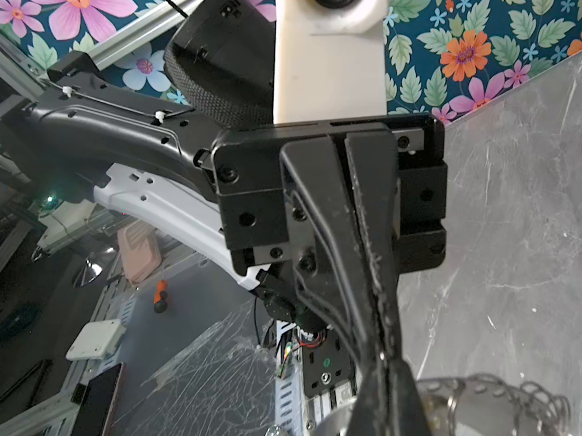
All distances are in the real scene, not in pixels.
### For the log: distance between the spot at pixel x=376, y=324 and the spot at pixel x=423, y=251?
About 8.4 cm apart.

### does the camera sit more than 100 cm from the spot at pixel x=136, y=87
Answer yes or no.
No.

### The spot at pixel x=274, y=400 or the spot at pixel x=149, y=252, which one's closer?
The spot at pixel x=274, y=400 is nearer the lens.

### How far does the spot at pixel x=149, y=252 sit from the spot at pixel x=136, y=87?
That's roughly 37.1 cm.

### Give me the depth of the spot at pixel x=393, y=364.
Approximately 8.8 cm.

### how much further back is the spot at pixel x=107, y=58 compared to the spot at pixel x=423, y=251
by 46.8 cm

